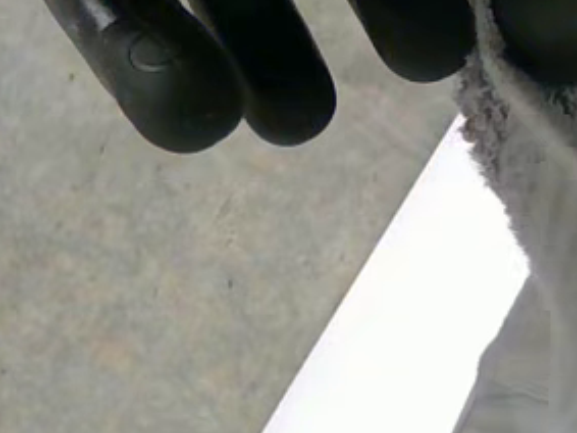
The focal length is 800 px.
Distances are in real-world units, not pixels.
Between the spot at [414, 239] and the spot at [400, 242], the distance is 31 millimetres.
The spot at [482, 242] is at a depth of 571 millimetres.
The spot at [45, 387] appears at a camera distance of 725 millimetres.
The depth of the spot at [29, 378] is 723 millimetres.
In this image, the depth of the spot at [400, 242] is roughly 727 millimetres.
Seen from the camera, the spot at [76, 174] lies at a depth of 729 millimetres.
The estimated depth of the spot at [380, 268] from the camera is 737 millimetres.
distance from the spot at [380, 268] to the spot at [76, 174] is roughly 280 millimetres
